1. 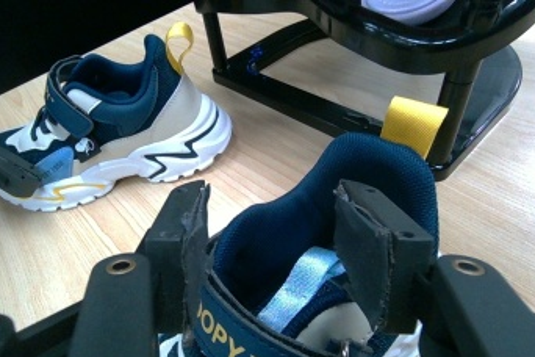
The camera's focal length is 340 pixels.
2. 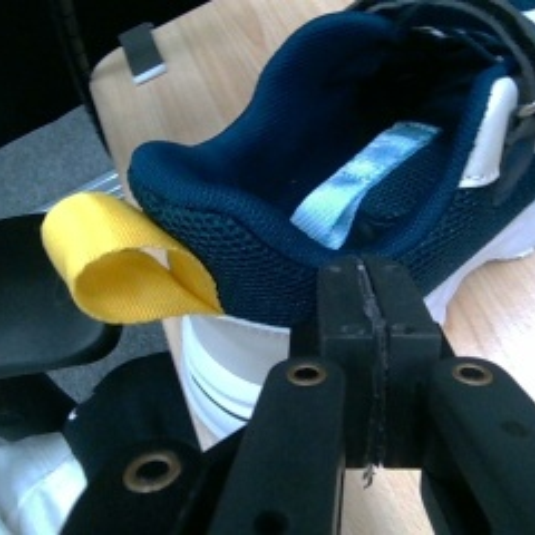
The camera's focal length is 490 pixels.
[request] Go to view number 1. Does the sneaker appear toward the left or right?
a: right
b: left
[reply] b
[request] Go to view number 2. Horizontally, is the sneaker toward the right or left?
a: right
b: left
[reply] a
